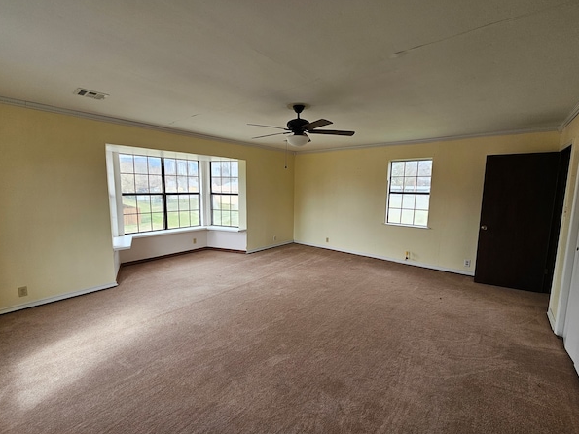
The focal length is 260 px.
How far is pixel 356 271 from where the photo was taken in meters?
4.74

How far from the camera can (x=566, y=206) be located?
2872 mm

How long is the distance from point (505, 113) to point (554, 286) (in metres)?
2.10

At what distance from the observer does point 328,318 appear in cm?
301

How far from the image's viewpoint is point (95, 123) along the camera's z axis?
11.5 ft

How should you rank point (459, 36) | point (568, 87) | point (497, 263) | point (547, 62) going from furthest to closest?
1. point (497, 263)
2. point (568, 87)
3. point (547, 62)
4. point (459, 36)

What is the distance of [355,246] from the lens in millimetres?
5889

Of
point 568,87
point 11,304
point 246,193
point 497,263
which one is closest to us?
point 568,87

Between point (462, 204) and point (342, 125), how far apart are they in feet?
8.46

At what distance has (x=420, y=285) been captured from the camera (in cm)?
404

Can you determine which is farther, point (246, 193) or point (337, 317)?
point (246, 193)

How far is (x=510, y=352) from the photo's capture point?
239 cm

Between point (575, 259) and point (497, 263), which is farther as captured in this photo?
point (497, 263)

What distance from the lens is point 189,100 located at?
285 cm

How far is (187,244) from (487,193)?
573 cm

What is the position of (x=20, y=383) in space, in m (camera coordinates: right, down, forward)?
(-2.02, 1.26, 1.97)

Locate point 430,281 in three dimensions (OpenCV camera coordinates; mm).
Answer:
(2275, 1045, 4210)

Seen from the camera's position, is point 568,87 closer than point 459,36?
No

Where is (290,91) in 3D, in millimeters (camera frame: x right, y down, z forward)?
(9, -1193, 2528)

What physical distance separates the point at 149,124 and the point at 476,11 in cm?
404

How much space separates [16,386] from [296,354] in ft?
6.98

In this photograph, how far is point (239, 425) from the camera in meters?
1.64

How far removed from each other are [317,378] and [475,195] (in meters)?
4.05
